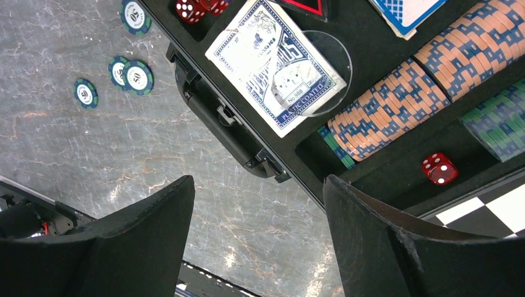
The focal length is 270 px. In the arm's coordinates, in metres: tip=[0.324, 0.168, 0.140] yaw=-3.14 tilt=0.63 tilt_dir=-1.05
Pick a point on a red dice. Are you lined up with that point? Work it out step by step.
Red dice: pixel (440, 170)
Spot straight below the gripper: (291, 139)
Error right in the picture: about 0.111 m
Error up in the picture: about -0.013 m
Picture right, in the arm's axes = (cos(yaw), sin(yaw)) = (cos(-3.14), sin(-3.14)) = (-1.000, -0.002)
Picture up, in the arm's axes = (-sin(yaw), cos(yaw)) = (0.002, -1.000)
Move = error right * picture right + error up * picture up = 0.111 * (-1.000, -0.002) + (-0.013) * (0.002, -1.000) = (-0.111, 0.013) m
New position = tip + move = (0.324, 0.168) + (-0.111, 0.013) = (0.213, 0.181) m
Length of the move = sqrt((-0.111)^2 + 0.013^2) = 0.112 m
Lined up (within 0.02 m)? 0.112 >= 0.02, so no
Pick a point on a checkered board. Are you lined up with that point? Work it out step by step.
Checkered board: pixel (487, 215)
Spot straight below the gripper: (291, 139)
Error right in the picture: about 0.168 m
Error up in the picture: about -0.068 m
Picture right, in the arm's axes = (cos(yaw), sin(yaw)) = (cos(-3.14), sin(-3.14)) = (-1.000, -0.002)
Picture up, in the arm's axes = (-sin(yaw), cos(yaw)) = (0.002, -1.000)
Move = error right * picture right + error up * picture up = 0.168 * (-1.000, -0.002) + (-0.068) * (0.002, -1.000) = (-0.168, 0.068) m
New position = tip + move = (0.324, 0.168) + (-0.168, 0.068) = (0.156, 0.236) m
Length of the move = sqrt((-0.168)^2 + 0.068^2) = 0.181 m
Lined up (within 0.02 m)? 0.181 >= 0.02, so no
